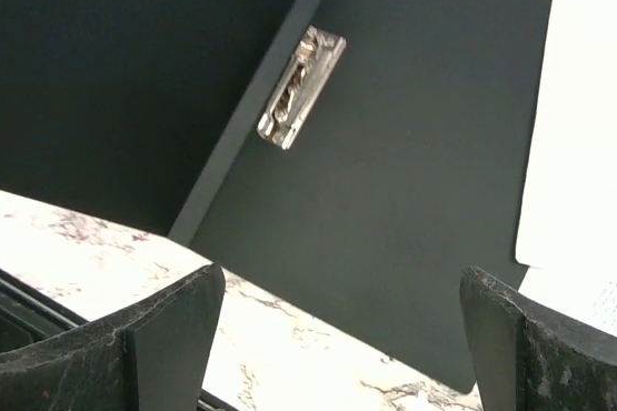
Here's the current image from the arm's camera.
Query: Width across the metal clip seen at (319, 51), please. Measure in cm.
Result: 3.2 cm, roughly.
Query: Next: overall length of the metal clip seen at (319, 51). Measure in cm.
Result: It's 9.7 cm long.
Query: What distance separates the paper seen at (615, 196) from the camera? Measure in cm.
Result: Estimated at 31.3 cm.
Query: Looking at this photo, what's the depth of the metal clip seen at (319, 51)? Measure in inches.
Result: About 13.2 in.
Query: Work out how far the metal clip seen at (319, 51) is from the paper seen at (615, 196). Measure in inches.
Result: Around 9.6 in.
